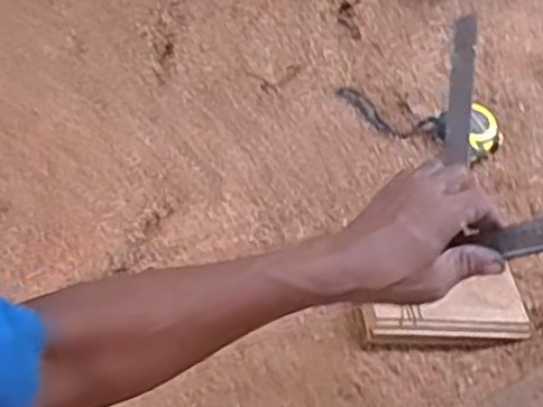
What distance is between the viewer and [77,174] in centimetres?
75.6

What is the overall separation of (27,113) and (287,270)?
14.50 inches

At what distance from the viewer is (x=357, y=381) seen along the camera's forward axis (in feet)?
2.318

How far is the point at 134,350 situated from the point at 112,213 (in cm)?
25.5

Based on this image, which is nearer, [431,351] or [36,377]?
[36,377]

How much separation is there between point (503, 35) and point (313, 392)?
1.775 feet

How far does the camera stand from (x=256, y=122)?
0.849 metres

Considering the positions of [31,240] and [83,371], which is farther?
[31,240]

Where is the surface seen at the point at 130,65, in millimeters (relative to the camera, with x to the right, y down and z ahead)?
(-143, -143, 819)

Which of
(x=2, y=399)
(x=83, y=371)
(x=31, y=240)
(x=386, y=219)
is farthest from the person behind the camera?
(x=31, y=240)

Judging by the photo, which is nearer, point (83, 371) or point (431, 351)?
point (83, 371)

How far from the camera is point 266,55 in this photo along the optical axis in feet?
2.851

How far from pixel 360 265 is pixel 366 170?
30.7 centimetres

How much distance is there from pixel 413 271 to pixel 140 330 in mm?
184

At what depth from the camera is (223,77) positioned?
85.3cm

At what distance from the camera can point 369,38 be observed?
0.942 m

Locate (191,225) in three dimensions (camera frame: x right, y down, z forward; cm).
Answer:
(-7.4, 2.0, 76.3)

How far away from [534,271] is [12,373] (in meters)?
0.537

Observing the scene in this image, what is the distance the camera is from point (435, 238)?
1.803 feet

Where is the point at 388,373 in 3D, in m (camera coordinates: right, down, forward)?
(0.106, 0.152, 0.711)

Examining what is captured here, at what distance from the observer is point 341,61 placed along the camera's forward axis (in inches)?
35.71

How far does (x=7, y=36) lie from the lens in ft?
2.604

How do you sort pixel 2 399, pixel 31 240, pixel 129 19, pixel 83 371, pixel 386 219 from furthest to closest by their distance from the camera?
pixel 129 19
pixel 31 240
pixel 386 219
pixel 83 371
pixel 2 399
